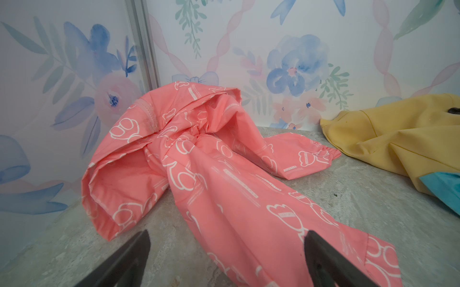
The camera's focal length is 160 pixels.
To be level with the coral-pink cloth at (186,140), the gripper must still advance 5.1 in.
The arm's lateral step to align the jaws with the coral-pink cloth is 2.0 in to the left.
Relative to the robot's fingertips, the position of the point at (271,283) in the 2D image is lower.
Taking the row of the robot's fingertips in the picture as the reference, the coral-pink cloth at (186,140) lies above it.
